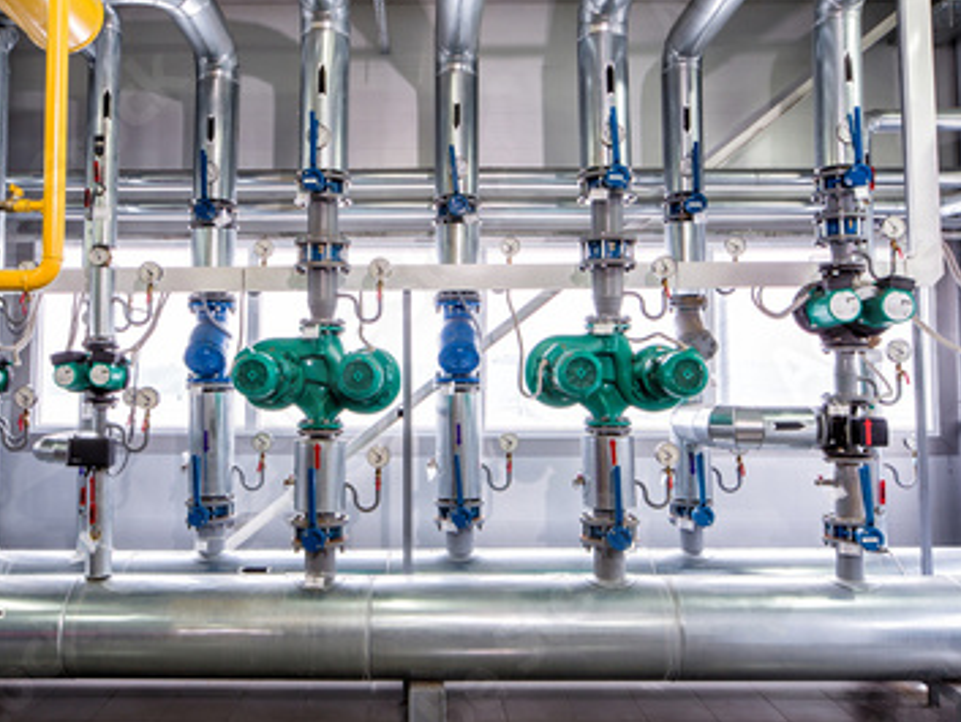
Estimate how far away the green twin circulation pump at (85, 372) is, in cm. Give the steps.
Edge pixels: (53, 370), (129, 370)
Actual size ≈ 33.1 cm
Size in pixels = 129 - 53 = 76 px
Focal length ≈ 730 px
Depth = focal length × actual size / size in pixels = 730 × 33.1 / 76 = 317.9 cm
